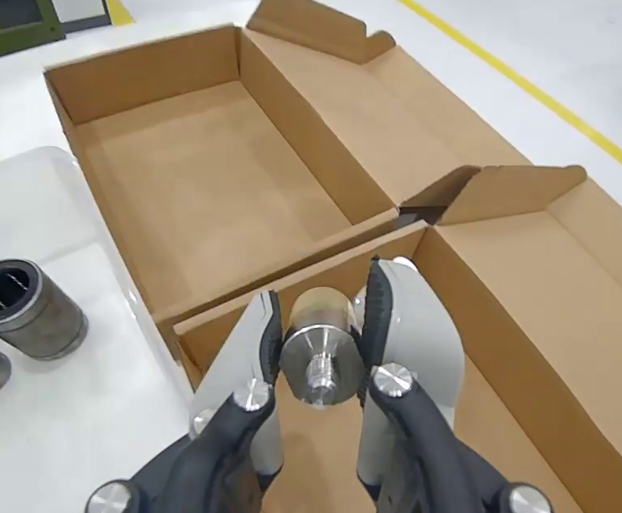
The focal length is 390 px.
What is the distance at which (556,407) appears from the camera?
0.831ft

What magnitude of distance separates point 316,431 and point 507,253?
0.717ft

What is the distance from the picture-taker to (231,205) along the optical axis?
0.401 meters

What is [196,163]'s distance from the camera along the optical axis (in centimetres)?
43.2

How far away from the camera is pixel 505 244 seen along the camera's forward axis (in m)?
0.337

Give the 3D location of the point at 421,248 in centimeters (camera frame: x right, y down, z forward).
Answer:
(9.2, -0.6, 33.4)

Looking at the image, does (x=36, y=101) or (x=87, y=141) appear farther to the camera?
(x=36, y=101)

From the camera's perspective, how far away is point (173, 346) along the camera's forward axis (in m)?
0.265

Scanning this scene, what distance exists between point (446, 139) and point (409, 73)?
13.1cm

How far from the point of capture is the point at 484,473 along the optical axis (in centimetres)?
7.1

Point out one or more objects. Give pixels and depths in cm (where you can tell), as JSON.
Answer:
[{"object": "black bore", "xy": [26, 314], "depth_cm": 25.7}, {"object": "narrow stepped stud", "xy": [317, 363]}]

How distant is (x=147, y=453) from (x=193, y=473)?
0.247 m

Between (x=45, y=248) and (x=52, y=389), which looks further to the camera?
(x=45, y=248)

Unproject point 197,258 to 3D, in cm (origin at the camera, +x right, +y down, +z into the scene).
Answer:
(-10.6, 0.3, 36.4)

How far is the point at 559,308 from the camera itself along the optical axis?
0.978 feet

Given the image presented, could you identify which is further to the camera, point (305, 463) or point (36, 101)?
point (36, 101)

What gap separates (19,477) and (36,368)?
8.0cm

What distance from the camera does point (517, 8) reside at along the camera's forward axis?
7.884ft
